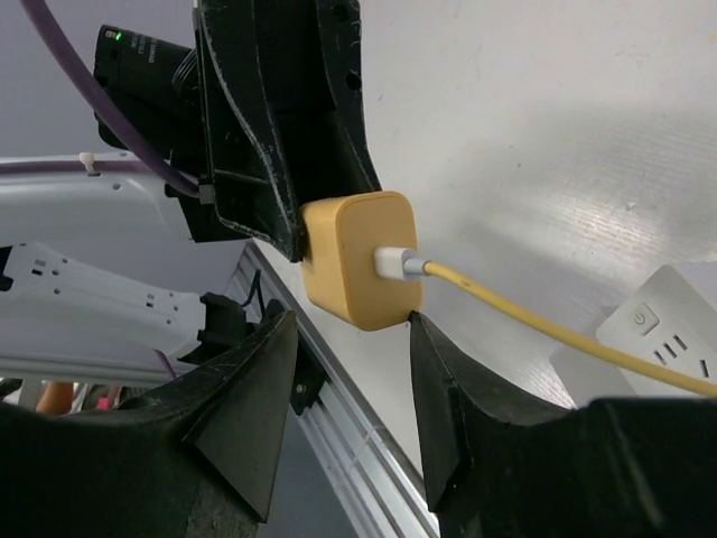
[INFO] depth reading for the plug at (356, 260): 0.13 metres
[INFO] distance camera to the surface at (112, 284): 0.44 metres
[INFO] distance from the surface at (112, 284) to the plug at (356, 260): 0.40 metres
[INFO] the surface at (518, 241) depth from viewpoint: 0.37 metres
